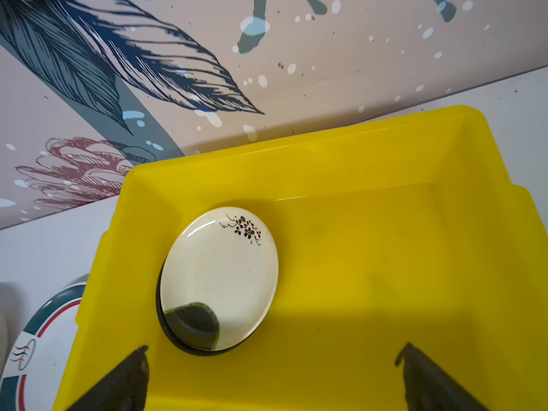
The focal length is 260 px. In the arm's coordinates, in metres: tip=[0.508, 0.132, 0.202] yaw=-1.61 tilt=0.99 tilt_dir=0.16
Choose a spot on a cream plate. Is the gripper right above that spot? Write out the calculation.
Cream plate: at (218, 282)
Going straight down, the gripper lands at: (329, 360)
Offset right in the picture ≈ -0.118 m
Offset up in the picture ≈ 0.076 m
Picture right, in the arm's axes = (cos(yaw), sin(yaw)) = (cos(-1.61), sin(-1.61)) = (-0.039, -0.999)
Picture up, in the arm's axes = (-sin(yaw), cos(yaw)) = (0.999, -0.039)
Move = offset right * picture right + offset up * picture up = -0.118 * (-0.039, -0.999) + 0.076 * (0.999, -0.039) = (0.081, 0.115) m
Goal = tip + move = (0.508, 0.132) + (0.081, 0.115) = (0.589, 0.247) m
Length of the move = sqrt(0.081^2 + 0.115^2) = 0.141 m
Lined up (within 0.02 m)? 0.141 >= 0.02, so no
